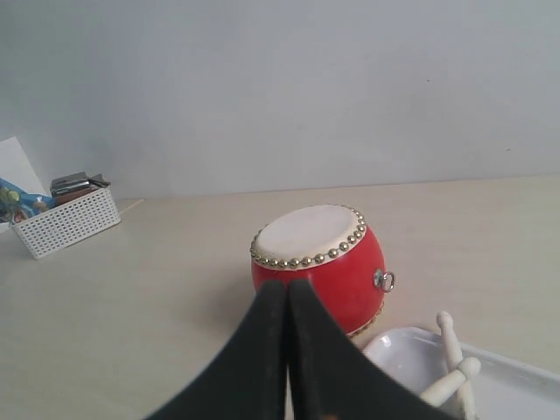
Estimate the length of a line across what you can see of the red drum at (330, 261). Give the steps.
Real size: about 13.5 cm
Edge pixels: (264, 228), (389, 291)
Size in the image = sqrt((389 - 264)^2 + (291 - 228)^2) = 140 px
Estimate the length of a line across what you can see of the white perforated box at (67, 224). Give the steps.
Real size: about 8.4 cm
Edge pixels: (60, 205), (75, 242)
Size in the image = sqrt((75 - 60)^2 + (242 - 205)^2) = 40 px
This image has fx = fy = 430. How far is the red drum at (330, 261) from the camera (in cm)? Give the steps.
Depth = focal length * real size / size in the image = 430 * 13.5 / 140 = 41.5 cm
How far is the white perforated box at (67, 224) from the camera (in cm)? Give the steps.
Depth = focal length * real size / size in the image = 430 * 8.4 / 40 = 90.3 cm
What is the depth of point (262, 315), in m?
0.094
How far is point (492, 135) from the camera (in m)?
0.603
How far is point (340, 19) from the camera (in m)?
0.620
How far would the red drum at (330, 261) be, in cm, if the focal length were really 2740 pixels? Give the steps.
Depth = focal length * real size / size in the image = 2740 * 13.5 / 140 = 264.2 cm
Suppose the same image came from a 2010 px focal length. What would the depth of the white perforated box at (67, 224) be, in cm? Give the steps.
Depth = focal length * real size / size in the image = 2010 * 8.4 / 40 = 422.1 cm
